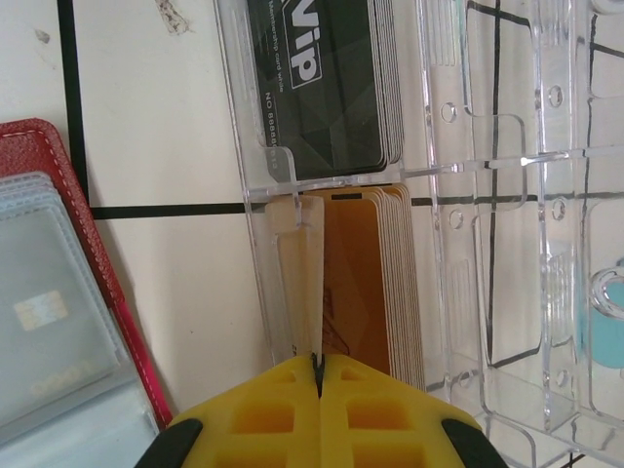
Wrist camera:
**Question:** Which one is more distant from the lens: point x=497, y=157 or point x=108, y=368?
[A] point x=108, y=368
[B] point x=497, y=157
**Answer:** B

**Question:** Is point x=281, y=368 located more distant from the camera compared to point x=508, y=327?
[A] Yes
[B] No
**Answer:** B

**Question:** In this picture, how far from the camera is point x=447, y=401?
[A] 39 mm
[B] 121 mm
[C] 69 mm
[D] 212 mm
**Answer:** D

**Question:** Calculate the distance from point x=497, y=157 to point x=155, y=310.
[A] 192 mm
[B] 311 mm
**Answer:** A

